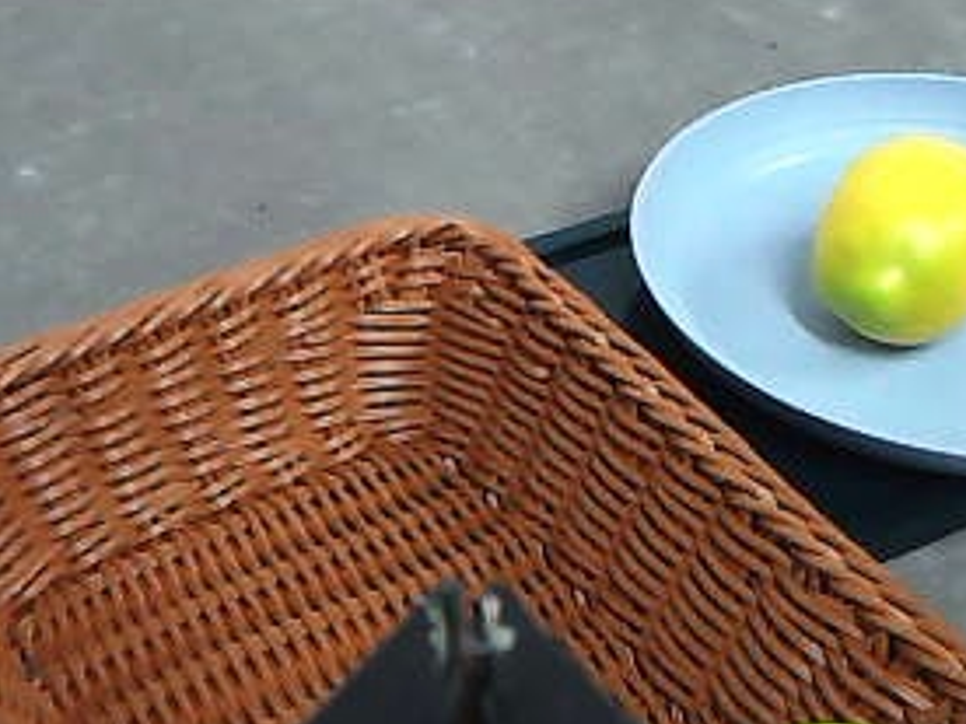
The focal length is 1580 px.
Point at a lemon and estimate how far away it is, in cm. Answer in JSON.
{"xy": [911, 236], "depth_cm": 46.2}
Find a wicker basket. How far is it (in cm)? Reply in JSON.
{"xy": [117, 540], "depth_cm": 42.1}
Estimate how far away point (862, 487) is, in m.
0.449
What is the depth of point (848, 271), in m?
0.470
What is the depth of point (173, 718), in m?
0.380
